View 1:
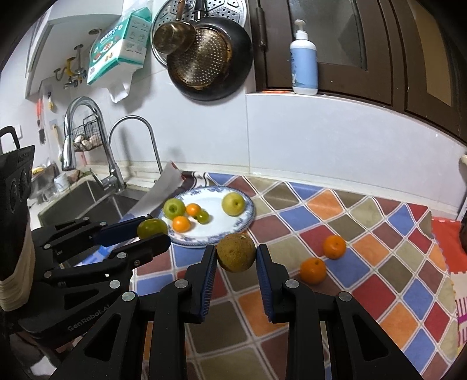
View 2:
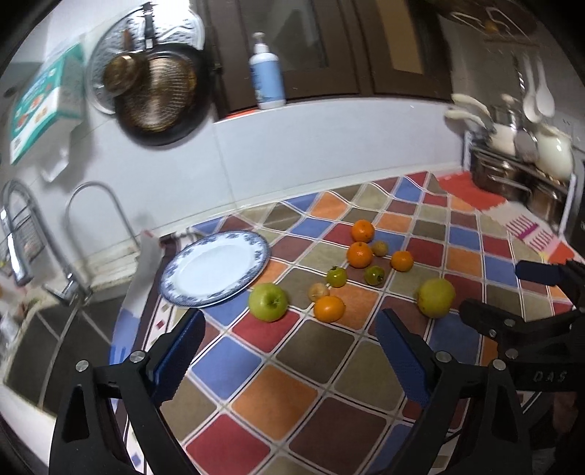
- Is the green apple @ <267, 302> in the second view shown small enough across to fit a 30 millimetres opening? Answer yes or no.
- No
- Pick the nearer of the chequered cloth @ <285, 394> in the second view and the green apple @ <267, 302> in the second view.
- The chequered cloth
